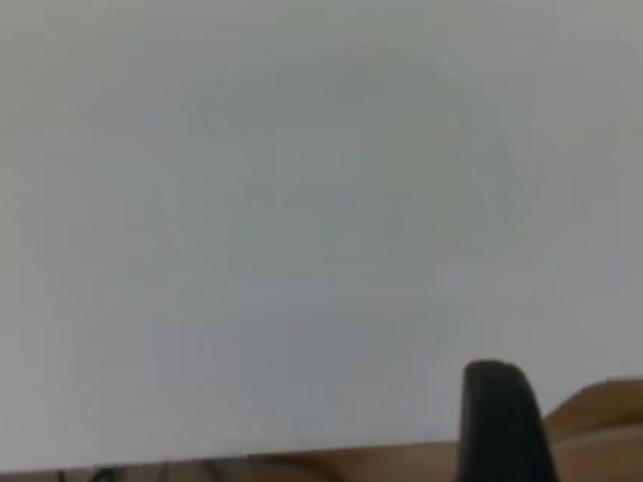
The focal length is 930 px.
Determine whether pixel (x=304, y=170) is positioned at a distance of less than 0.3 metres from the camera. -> Nope
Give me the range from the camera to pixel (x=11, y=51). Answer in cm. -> 51.0 centimetres
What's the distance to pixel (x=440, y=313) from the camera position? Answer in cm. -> 46.7 centimetres
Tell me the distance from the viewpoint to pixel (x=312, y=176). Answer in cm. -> 48.5 centimetres
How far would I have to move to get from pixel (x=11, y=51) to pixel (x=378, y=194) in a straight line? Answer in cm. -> 21.3 centimetres
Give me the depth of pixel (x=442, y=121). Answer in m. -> 0.487 metres
